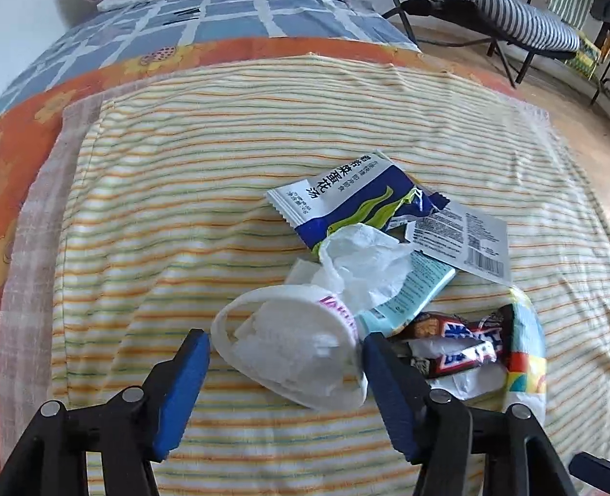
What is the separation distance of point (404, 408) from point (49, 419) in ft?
0.32

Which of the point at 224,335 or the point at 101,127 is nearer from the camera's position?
the point at 224,335

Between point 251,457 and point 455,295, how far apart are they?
14.3 cm

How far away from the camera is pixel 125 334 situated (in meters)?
0.13

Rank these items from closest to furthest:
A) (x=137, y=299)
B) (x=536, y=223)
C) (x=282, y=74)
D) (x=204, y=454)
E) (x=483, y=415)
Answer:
1. (x=483, y=415)
2. (x=204, y=454)
3. (x=137, y=299)
4. (x=536, y=223)
5. (x=282, y=74)

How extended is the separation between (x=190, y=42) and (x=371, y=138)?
0.38 m

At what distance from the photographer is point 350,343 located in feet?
0.35

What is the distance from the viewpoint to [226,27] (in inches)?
16.40

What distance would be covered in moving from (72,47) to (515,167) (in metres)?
0.92

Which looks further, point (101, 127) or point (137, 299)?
point (101, 127)

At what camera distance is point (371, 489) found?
4.24 inches

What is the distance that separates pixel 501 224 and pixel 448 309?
0.295 ft

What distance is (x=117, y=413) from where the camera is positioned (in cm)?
5.7

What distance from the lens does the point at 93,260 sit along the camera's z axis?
0.15 metres

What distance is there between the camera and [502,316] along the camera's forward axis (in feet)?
0.47

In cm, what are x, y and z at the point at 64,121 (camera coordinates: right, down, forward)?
(-25.2, -14.1, 22.1)

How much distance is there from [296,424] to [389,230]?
115 millimetres

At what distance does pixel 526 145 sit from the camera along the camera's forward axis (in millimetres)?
259

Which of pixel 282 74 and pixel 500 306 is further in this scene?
pixel 282 74

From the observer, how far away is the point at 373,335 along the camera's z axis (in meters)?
0.11

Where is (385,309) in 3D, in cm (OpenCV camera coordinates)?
(4.0, 2.9, 14.0)

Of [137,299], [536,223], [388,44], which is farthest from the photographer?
[388,44]

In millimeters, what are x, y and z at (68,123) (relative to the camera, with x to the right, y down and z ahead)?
(-243, -135, 219)
